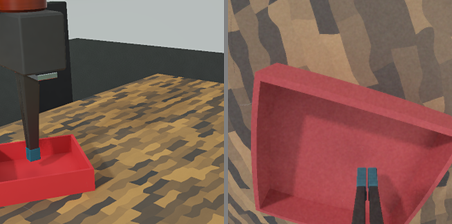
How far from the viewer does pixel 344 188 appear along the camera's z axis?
14.6 cm

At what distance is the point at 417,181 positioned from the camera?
128 mm

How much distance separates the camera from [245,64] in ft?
0.387

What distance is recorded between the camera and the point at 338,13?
0.101 m

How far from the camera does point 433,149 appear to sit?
120mm

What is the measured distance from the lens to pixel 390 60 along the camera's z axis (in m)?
0.108

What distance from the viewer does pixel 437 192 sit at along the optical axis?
5.69 inches

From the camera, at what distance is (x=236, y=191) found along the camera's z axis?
16.9 cm

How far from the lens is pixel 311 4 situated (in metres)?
0.100
